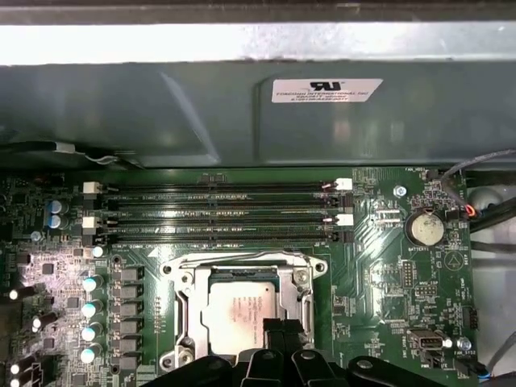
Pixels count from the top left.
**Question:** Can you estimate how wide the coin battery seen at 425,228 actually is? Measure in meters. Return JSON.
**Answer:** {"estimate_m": 0.023}

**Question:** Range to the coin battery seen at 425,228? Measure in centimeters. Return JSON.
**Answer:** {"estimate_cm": 19.4}

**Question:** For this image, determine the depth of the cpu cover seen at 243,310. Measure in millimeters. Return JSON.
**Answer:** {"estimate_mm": 187}

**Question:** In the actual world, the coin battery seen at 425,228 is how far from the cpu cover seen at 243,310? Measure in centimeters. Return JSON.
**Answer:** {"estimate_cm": 12.1}

